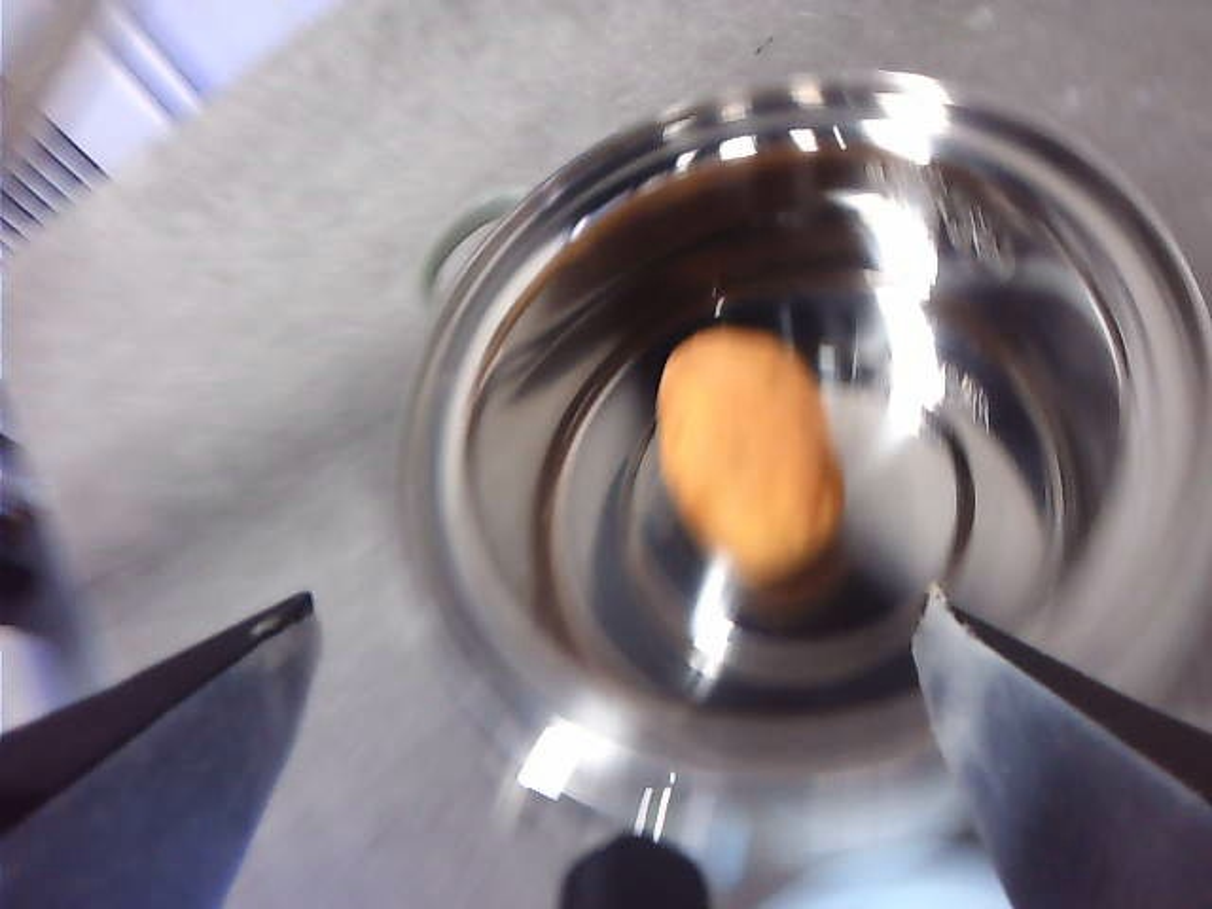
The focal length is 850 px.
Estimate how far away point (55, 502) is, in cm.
49.2
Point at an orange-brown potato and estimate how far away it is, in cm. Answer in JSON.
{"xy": [750, 474], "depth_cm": 27.3}
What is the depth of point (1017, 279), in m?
0.277
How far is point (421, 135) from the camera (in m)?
0.554
